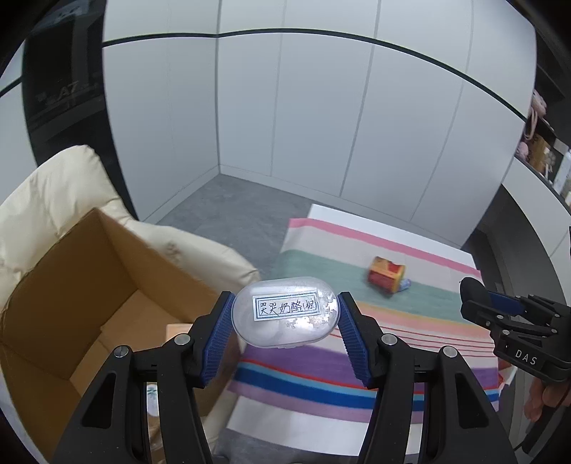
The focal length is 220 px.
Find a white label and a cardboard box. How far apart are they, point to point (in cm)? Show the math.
White label: pixel (292, 305), depth: about 10.4 cm
Cardboard box: pixel (100, 292), depth: about 28.5 cm
Offset across the image: about 34.2 cm
Depth offset = 28.5 - 10.4 = 18.1 cm
Straight-line distance = sqrt(offset across the image^2 + depth offset^2) = sqrt(34.2^2 + 18.1^2) = 38.7 cm
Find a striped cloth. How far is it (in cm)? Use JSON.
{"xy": [312, 379], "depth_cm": 28.0}
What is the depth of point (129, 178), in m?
0.837
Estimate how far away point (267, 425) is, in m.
0.225
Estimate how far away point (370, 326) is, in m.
0.082
